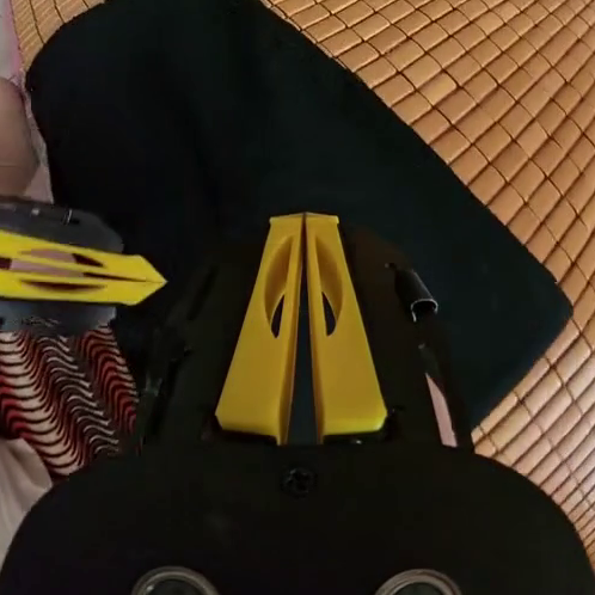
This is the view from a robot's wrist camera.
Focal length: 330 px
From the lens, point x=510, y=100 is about 25.0 cm away.
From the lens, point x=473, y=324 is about 25.4 cm away.
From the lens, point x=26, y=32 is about 29.8 cm away.
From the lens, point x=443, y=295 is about 25.5 cm away.
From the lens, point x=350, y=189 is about 25.9 cm away.
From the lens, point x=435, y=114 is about 25.8 cm away.
